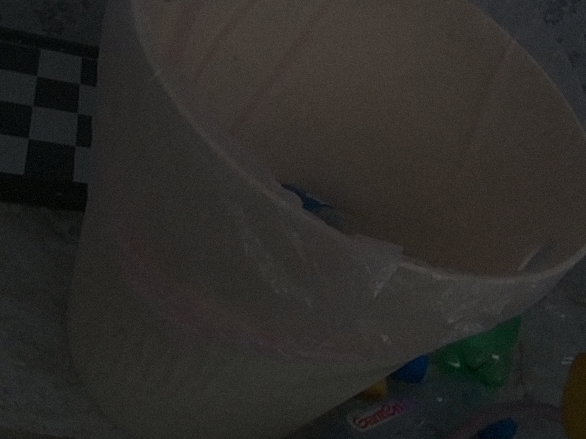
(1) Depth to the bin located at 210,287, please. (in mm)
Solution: 242 millimeters
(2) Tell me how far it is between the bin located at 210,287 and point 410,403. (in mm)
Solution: 311 millimeters
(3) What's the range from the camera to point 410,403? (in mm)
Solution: 502 millimeters
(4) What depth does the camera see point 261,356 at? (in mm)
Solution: 282 millimeters
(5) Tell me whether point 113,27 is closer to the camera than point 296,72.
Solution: yep
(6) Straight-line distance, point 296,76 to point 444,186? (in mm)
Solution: 137 millimeters
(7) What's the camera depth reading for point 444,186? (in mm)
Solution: 437 millimeters
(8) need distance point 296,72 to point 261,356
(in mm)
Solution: 248 millimeters
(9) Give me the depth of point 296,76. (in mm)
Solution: 461 millimeters
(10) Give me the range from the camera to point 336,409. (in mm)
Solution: 512 millimeters
